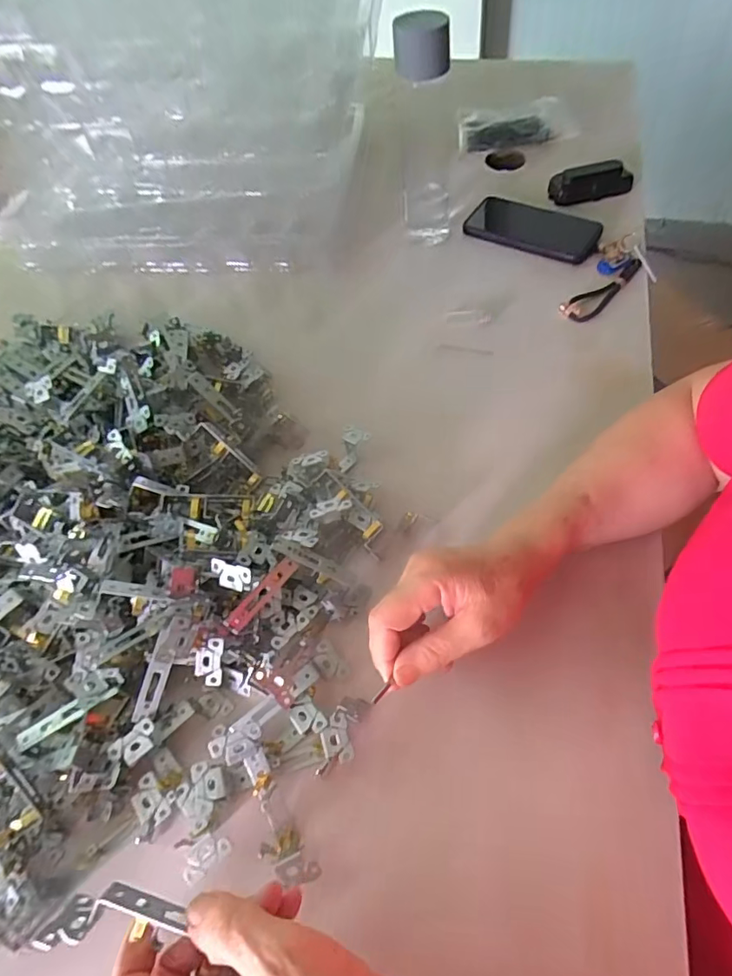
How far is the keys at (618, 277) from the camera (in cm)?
57.5
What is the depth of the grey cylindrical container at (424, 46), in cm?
48.3
